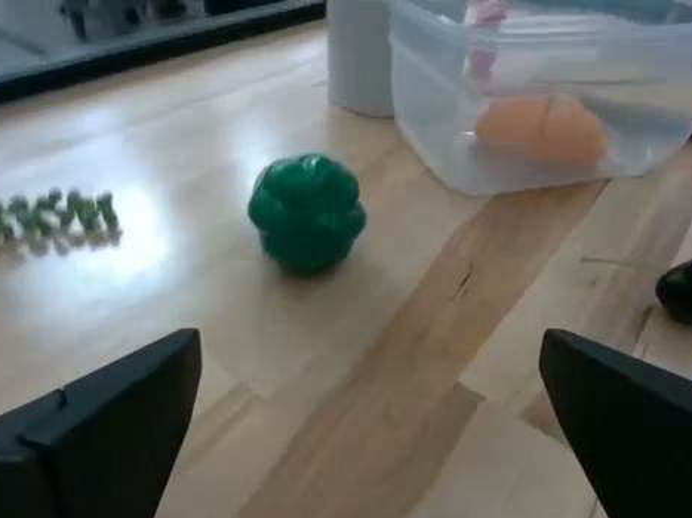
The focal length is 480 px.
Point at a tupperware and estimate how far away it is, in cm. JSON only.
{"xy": [557, 89], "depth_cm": 21.7}
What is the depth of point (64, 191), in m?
0.258
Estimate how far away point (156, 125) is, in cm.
32.1
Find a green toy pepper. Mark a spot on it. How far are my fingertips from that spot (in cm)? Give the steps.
Where the fingertips would meet: at (382, 354), depth ≈ 11.0 cm
Green toy pepper: at (304, 212), depth ≈ 18.5 cm
Forward = object depth - fingertip depth = 18.5 - 11.0 = 7.5 cm
Right of the fingertips ≈ -2.3 cm
Down from the fingertips ≈ -4.1 cm
Straight-line distance = sqrt(forward^2 + right^2 + down^2) = sqrt(7.5^2 + (-2.3)^2 + (-4.1)^2) = 8.9 cm
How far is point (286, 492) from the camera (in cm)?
13.9
